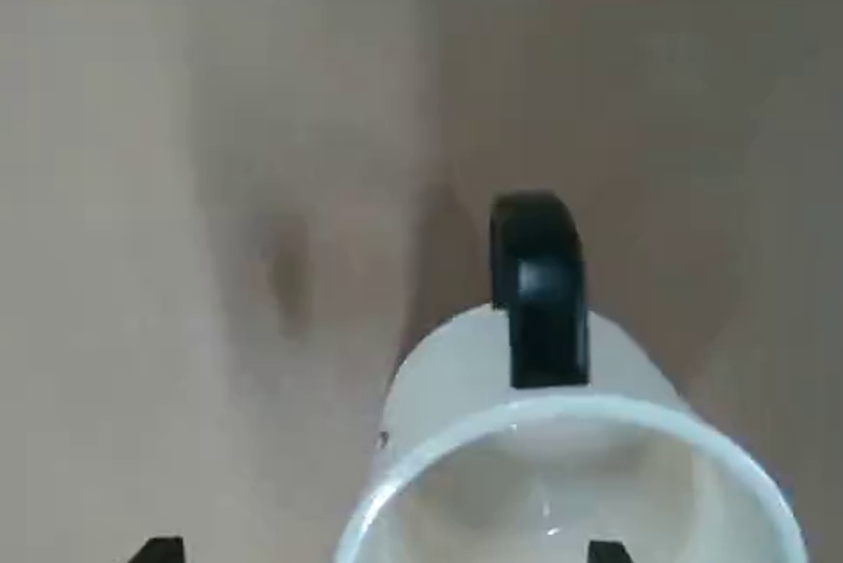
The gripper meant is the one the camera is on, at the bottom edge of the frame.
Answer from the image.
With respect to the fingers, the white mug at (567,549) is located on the right.
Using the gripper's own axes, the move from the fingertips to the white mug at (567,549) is 2.0 inches right, 1.0 inches down and 2.2 inches forward.
